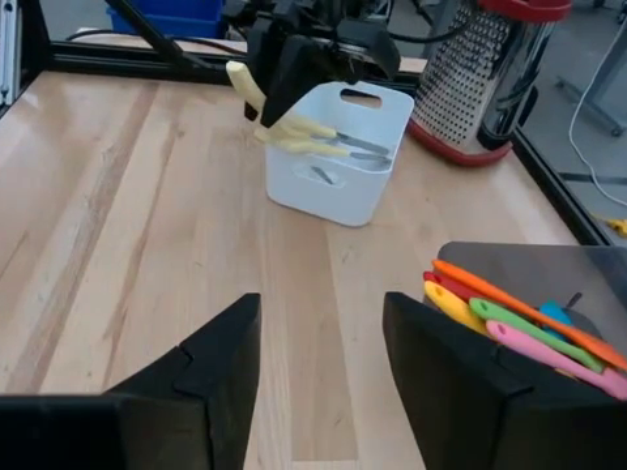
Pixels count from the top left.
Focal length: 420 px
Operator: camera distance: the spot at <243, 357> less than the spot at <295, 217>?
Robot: Yes
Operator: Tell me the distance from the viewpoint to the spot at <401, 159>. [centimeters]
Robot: 58.5 cm
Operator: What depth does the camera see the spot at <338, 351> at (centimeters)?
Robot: 37.2 cm
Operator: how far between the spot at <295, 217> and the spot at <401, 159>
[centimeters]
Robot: 19.7 cm
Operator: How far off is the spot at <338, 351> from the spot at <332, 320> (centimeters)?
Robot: 3.2 cm
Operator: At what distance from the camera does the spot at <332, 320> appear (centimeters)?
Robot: 39.4 cm
